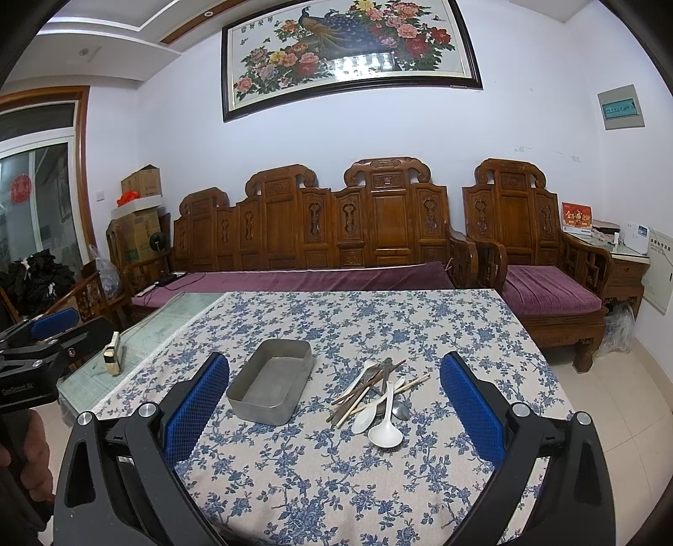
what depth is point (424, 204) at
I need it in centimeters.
140.5
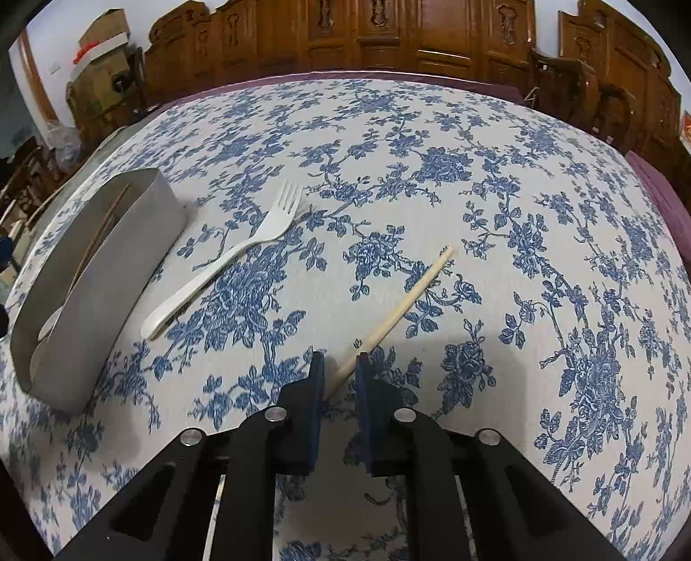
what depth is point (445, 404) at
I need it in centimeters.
11.3
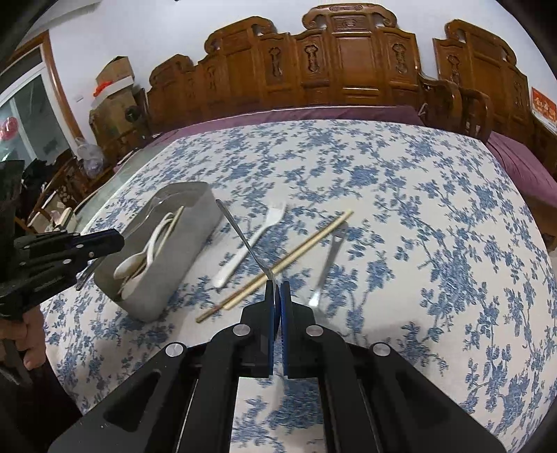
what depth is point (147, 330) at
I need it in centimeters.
20.7
